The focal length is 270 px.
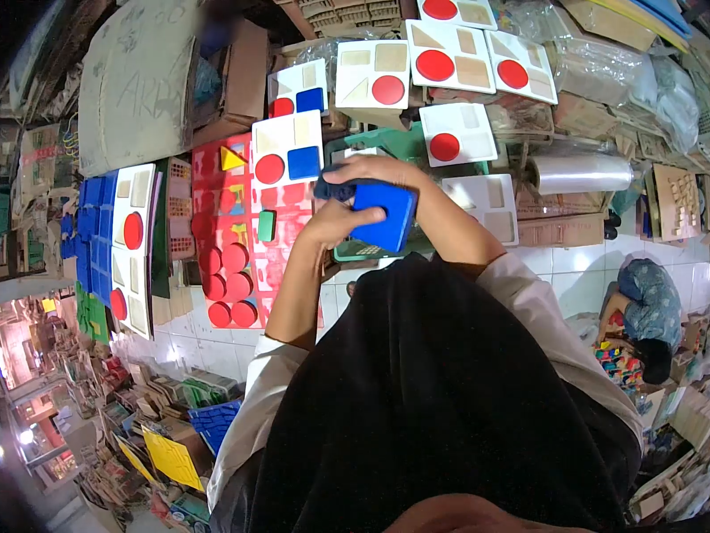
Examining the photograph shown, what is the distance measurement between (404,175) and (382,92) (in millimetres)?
423

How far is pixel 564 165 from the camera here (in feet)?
2.246

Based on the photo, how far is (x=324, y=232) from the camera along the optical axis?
14.74 inches

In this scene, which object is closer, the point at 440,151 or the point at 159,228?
the point at 159,228

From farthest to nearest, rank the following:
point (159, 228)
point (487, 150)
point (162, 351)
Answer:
point (162, 351), point (487, 150), point (159, 228)

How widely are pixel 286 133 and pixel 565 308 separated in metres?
1.638

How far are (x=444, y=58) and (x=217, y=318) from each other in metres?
0.993

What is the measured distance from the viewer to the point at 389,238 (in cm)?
35.7

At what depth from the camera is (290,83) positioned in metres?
0.713

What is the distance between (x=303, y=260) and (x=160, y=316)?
1.786m

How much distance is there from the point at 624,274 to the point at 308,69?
5.718ft

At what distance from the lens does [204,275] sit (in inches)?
31.08

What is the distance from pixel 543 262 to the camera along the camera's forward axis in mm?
1178

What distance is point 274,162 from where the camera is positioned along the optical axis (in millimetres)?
702

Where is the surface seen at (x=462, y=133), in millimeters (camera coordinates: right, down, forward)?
(309, -394, 693)

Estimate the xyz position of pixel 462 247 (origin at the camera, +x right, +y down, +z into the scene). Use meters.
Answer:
(0.139, -0.025, 0.333)

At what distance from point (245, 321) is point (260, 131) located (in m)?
0.583

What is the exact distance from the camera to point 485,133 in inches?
26.25

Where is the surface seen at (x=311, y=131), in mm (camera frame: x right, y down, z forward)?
(-124, -369, 678)

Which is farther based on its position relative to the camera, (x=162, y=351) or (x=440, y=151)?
(x=162, y=351)

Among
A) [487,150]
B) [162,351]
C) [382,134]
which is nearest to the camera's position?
[487,150]

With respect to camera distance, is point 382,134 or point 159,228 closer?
point 159,228

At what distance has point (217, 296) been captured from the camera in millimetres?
793
